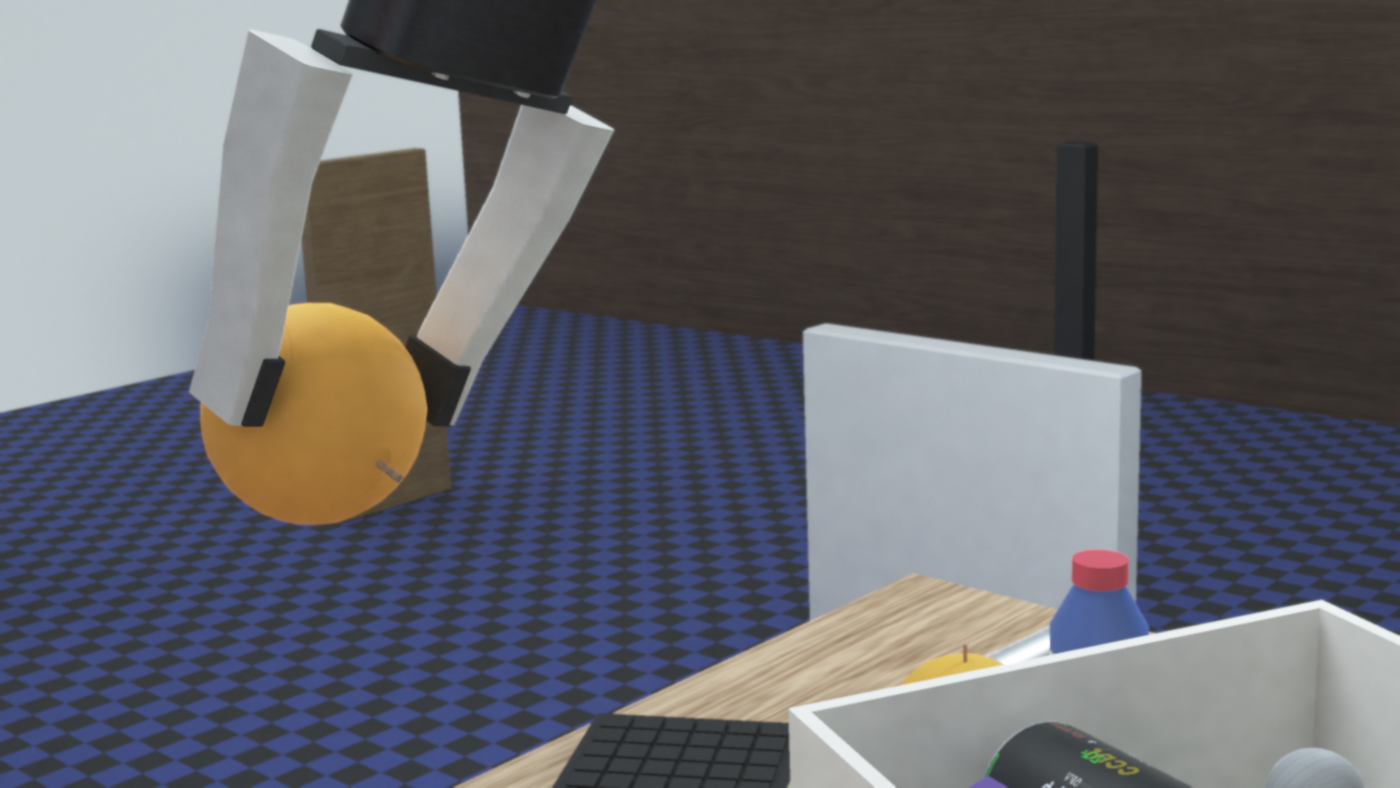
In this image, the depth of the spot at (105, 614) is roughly three hundred thirty-one centimetres.
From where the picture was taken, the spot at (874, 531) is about two hundred eighteen centimetres away.
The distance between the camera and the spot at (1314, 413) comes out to four hundred thirty-seven centimetres.
